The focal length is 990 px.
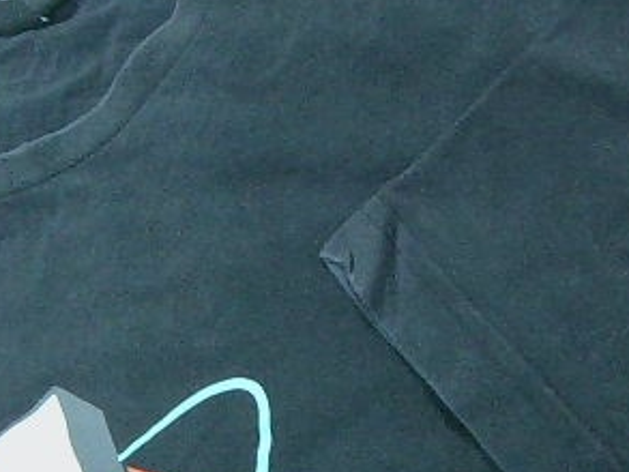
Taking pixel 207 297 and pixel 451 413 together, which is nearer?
pixel 451 413

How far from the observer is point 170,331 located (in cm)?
32.4

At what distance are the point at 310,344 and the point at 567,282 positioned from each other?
0.08 m

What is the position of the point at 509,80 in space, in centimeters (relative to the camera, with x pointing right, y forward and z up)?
(5.8, 29.3, 4.6)

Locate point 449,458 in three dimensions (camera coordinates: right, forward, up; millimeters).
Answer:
(38, 275, -62)

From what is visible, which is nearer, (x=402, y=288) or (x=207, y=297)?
(x=402, y=288)

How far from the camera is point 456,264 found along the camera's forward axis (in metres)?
0.29

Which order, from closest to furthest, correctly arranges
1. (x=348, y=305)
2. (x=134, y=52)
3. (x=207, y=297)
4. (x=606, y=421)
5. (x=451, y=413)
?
(x=606, y=421) < (x=451, y=413) < (x=348, y=305) < (x=207, y=297) < (x=134, y=52)

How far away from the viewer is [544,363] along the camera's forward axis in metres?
0.27

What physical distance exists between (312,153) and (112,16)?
0.10 meters

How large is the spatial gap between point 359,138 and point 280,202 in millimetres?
33

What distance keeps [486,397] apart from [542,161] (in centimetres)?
6.9

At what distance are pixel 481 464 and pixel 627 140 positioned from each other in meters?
0.10

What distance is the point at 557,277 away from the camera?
10.70 inches

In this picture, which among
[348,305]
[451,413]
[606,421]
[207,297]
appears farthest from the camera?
[207,297]

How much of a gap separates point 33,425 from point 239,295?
85 mm

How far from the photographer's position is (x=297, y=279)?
0.31 meters

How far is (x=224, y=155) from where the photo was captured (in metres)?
0.34

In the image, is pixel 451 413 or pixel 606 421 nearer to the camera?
pixel 606 421

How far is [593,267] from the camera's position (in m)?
0.27

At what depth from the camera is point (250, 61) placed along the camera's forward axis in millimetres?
342

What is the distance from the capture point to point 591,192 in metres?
0.27

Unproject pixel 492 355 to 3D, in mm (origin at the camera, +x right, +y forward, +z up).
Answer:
(50, 274, -33)
